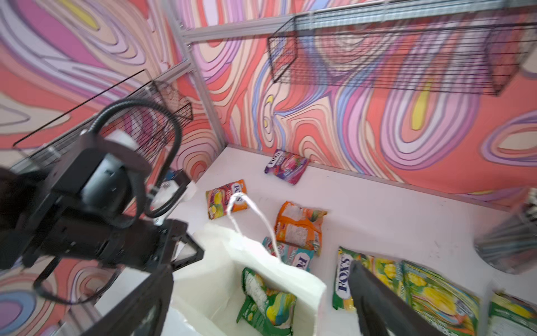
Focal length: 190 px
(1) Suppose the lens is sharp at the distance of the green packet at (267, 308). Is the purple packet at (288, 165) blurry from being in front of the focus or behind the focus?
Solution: behind the focus
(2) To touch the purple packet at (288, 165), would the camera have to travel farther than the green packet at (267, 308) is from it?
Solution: yes
